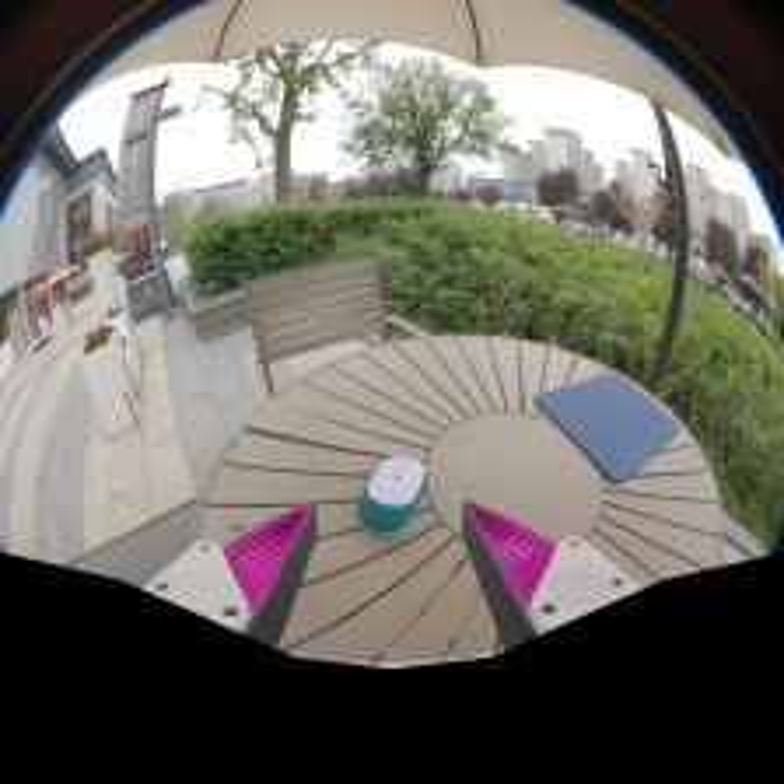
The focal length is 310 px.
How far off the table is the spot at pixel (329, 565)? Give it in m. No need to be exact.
About 0.00 m.
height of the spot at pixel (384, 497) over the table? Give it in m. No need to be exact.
About 0.03 m.
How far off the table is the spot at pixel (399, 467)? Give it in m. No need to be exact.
About 0.02 m.
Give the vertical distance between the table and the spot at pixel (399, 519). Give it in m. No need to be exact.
About 0.02 m.
